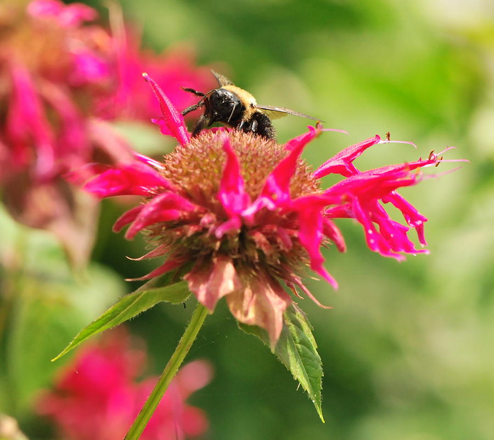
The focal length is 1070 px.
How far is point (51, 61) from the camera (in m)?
0.24
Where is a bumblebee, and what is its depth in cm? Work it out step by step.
Position in the image: (236, 110)
Endpoints: (183, 89), (319, 120)
Apparent span = sqrt((319 - 183)**2 + (120 - 89)**2) = 139 px
Real span ~ 2.4 cm
Distance = focal length * real span / apparent span = 1070 * 2.4 / 139 = 18.5 cm
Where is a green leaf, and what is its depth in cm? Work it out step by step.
Position in the image: (134, 306)
Endpoints: (51, 359), (184, 281)
Apparent span = sqrt((184 - 51)**2 + (359 - 281)**2) = 154 px
Real span ~ 2.1 cm
Distance = focal length * real span / apparent span = 1070 * 2.1 / 154 = 14.6 cm
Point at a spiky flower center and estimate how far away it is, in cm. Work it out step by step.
Position in the image: (205, 190)
Endpoints: (163, 164), (305, 253)
Apparent span = sqrt((305 - 163)**2 + (253 - 164)**2) = 168 px
Real span ~ 2.4 cm
Distance = focal length * real span / apparent span = 1070 * 2.4 / 168 = 15.3 cm
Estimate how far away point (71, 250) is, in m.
0.22
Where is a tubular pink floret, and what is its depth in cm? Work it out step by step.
Position in the image: (232, 183)
Endpoints: (226, 135), (235, 215)
Apparent span = sqrt((235 - 226)**2 + (215 - 135)**2) = 81 px
Real span ~ 1.1 cm
Distance = focal length * real span / apparent span = 1070 * 1.1 / 81 = 14.5 cm
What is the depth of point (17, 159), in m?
0.23
